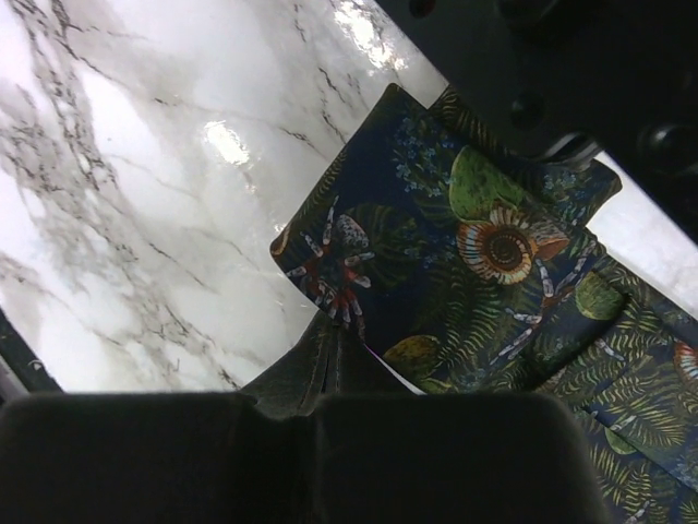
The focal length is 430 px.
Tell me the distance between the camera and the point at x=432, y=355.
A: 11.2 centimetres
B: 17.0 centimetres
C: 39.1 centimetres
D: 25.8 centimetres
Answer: A
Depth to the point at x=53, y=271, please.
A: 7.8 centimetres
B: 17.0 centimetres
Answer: B
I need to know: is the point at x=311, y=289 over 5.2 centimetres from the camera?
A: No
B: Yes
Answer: B
